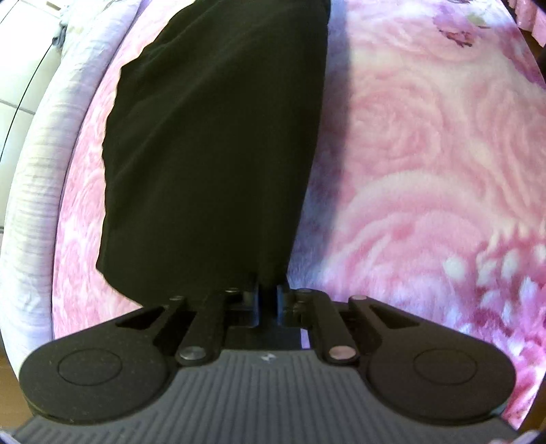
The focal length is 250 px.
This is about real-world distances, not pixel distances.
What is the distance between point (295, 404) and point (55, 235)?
69.6cm

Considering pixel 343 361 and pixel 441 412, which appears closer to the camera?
pixel 441 412

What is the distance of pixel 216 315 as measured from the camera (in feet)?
0.278

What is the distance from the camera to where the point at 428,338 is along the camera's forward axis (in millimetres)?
62

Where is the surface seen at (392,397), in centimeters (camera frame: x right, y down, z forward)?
(2.8, 4.0, 4.4)

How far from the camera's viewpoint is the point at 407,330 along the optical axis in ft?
0.223

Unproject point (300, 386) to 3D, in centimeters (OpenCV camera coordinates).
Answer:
(0.7, 3.8, 5.1)

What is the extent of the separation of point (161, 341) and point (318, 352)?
48 mm

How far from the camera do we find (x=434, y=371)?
0.049 metres

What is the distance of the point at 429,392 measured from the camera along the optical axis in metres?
0.042

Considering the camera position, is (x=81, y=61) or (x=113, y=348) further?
(x=81, y=61)

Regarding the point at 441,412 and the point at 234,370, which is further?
the point at 234,370

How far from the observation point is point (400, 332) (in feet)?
0.221

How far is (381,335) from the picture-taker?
0.067 m

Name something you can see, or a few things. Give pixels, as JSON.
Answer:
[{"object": "black garment", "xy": [218, 136]}]

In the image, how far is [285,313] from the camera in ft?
0.343

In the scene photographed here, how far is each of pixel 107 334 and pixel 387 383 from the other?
8.1 cm
